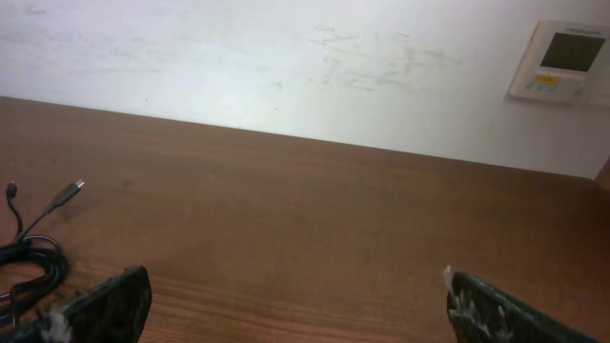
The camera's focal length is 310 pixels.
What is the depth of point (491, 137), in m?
0.600
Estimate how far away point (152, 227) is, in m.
0.356
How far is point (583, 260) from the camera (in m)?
0.389
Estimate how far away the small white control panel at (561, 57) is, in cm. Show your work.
Real size ≈ 13.0 cm
Endpoints: (556, 101), (566, 22)
Size in the image = √((566 − 556)² + (101 − 22)²) = 80 px
Distance from the camera = focal length × real size ÷ size in the image = 310 × 13.0 ÷ 80 = 50.4 cm
